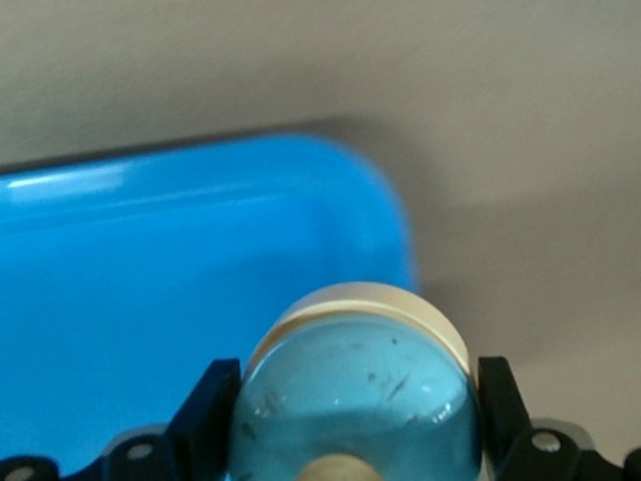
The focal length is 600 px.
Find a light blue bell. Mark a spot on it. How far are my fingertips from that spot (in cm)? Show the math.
Where the fingertips would meet: at (358, 382), depth ≈ 16.4 cm
Light blue bell: at (357, 418), depth ≈ 12.2 cm
Forward = object depth - fingertip depth = 12.2 - 16.4 = -4.2 cm
Right of the fingertips ≈ 0.3 cm
Down from the fingertips ≈ -0.8 cm
Total distance = sqrt(forward^2 + right^2 + down^2) = sqrt((-4.2)^2 + 0.3^2 + (-0.8)^2) = 4.3 cm
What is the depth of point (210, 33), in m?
0.20
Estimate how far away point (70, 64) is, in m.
0.20
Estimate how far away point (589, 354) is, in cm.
23.1
